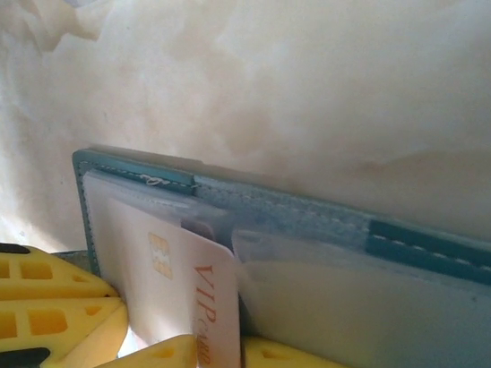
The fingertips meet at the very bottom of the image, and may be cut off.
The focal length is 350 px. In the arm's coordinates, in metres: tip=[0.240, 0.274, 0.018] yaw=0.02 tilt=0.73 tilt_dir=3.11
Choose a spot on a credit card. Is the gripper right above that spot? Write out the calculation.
Credit card: at (172, 286)
Where the gripper would land: (219, 351)
Gap right in the image ≈ -0.015 m
Gap up in the image ≈ 0.015 m
Image right, in the arm's axes = (cos(yaw), sin(yaw)) = (cos(0.02), sin(0.02)) = (1.000, 0.020)
Image up, in the arm's axes = (-sin(yaw), cos(yaw)) = (-0.020, 1.000)
Move = gap right × image right + gap up × image up = -0.015 × (1.000, 0.020) + 0.015 × (-0.020, 1.000) = (-0.015, 0.015) m
New position = tip + move = (0.240, 0.274) + (-0.015, 0.015) = (0.225, 0.289) m
Distance to move = √((-0.015)² + 0.015²) = 0.021 m
Lined up (within 0.02 m)? 0.021 ≥ 0.02, so no
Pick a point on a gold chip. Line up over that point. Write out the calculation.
Gold chip: at (160, 253)
Where the gripper would land: (219, 351)
Gap right in the image ≈ -0.020 m
Gap up in the image ≈ 0.023 m
Image right, in the arm's axes = (cos(yaw), sin(yaw)) = (cos(0.02), sin(0.02)) = (1.000, 0.020)
Image up, in the arm's axes = (-sin(yaw), cos(yaw)) = (-0.020, 1.000)
Move = gap right × image right + gap up × image up = -0.020 × (1.000, 0.020) + 0.023 × (-0.020, 1.000) = (-0.020, 0.023) m
New position = tip + move = (0.240, 0.274) + (-0.020, 0.023) = (0.220, 0.297) m
Distance to move = √((-0.020)² + 0.023²) = 0.030 m
Lined up before moving (within 0.02 m)? 0.030 ≥ 0.02, so no
